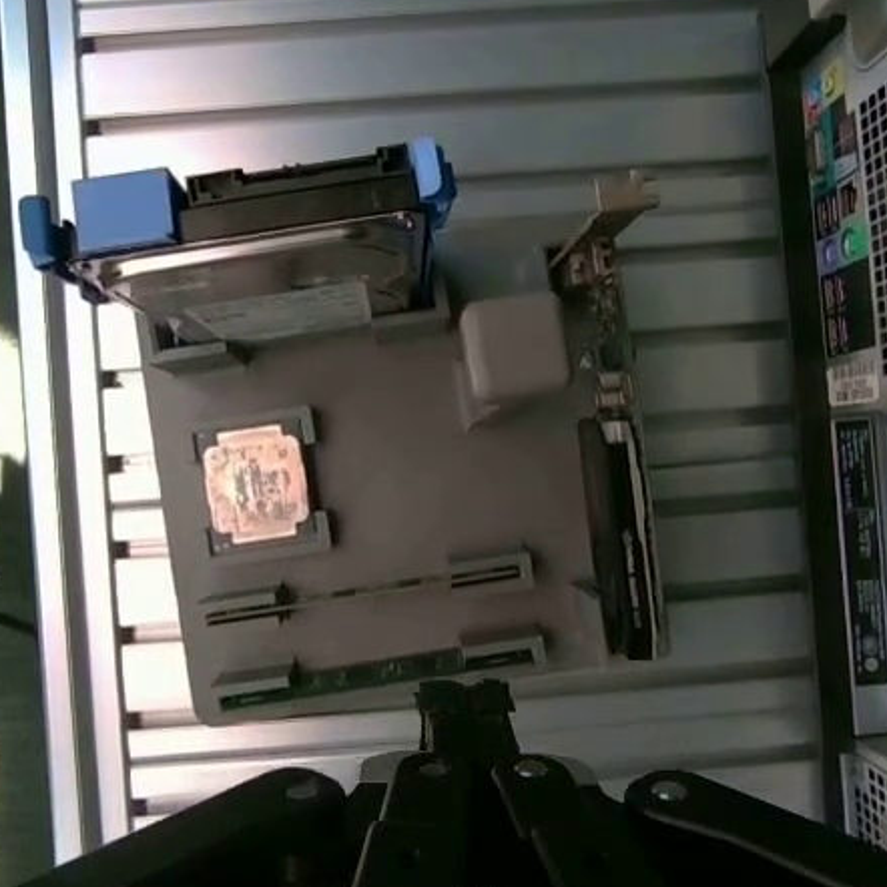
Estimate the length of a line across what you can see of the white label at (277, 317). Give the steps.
Actual span ≈ 6.5 cm
Endpoints: (202, 330), (370, 302)
Span in the image = sqrt((370 - 202)^2 + (330 - 302)^2) = 170 px
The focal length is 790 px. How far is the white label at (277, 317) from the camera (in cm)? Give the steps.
Distance from the camera = focal length * actual span / span in the image = 790 * 6.5 / 170 = 30.2 cm
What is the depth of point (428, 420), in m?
0.361
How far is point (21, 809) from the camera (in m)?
1.185
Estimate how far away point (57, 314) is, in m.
0.371
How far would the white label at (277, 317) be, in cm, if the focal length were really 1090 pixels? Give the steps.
Distance from the camera = focal length * actual span / span in the image = 1090 * 6.5 / 170 = 41.7 cm
